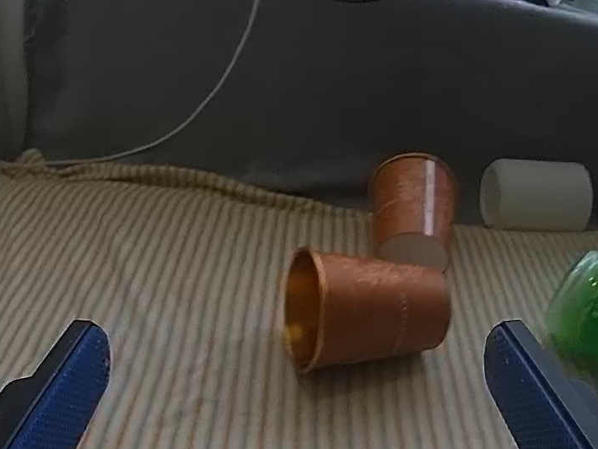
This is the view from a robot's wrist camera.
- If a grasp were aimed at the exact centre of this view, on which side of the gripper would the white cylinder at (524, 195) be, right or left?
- Right
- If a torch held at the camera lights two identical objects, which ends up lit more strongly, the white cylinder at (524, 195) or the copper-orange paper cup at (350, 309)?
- The copper-orange paper cup
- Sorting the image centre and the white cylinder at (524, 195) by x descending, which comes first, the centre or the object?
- The object
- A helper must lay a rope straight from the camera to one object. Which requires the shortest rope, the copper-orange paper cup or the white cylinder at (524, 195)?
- The copper-orange paper cup
